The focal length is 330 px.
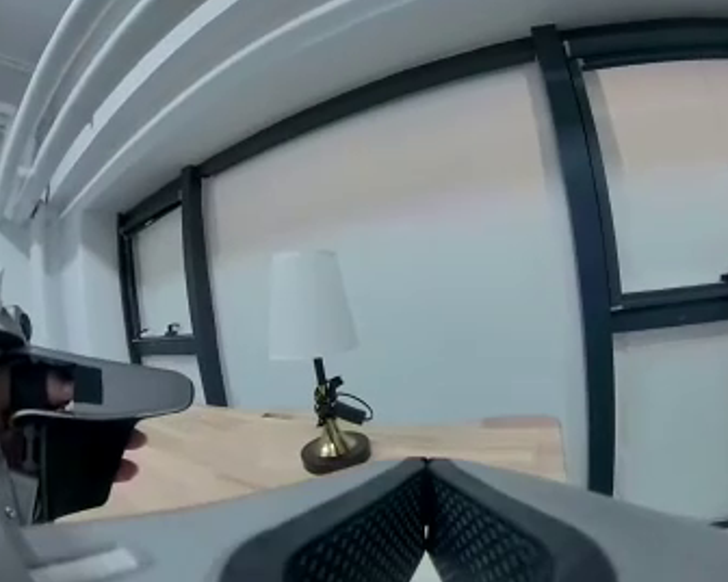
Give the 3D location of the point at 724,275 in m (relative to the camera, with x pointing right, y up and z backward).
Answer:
(0.931, 0.050, -0.541)

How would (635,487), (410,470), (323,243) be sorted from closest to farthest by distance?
(410,470)
(635,487)
(323,243)

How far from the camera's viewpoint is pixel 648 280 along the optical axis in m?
0.657

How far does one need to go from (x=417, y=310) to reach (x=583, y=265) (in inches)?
20.24

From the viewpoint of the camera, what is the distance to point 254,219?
54.56 inches

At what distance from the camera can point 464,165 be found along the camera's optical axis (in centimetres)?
92.0

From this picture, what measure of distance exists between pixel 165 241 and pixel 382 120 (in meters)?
1.410

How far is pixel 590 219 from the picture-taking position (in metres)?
0.686

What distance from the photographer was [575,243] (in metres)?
0.711

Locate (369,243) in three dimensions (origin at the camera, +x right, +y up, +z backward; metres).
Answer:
(0.016, 0.159, -1.099)

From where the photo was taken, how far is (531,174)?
0.819 meters

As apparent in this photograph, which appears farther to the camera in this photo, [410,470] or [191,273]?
[191,273]

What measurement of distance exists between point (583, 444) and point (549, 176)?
80.1cm

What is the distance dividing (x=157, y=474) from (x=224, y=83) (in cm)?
114.1

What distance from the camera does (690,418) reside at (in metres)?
0.596

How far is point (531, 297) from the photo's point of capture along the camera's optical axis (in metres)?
0.835

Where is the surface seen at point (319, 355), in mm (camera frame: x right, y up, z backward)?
(-68, -96, -491)

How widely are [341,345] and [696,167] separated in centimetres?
98.9

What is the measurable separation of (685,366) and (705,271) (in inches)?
10.66

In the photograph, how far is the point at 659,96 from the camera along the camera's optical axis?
589 mm

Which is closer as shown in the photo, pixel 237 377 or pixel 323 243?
pixel 323 243

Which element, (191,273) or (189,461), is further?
(191,273)

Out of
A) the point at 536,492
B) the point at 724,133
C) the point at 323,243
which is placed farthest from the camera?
the point at 323,243
